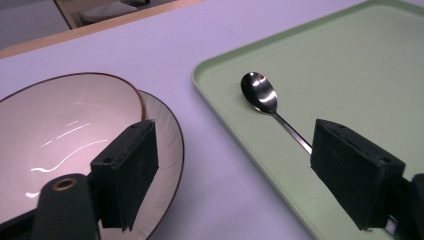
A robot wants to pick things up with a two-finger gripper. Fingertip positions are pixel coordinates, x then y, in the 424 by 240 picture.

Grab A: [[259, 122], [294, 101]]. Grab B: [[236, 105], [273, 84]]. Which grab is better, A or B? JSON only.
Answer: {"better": "B", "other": "slips"}

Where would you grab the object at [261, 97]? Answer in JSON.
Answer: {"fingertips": [[227, 107], [281, 82]]}

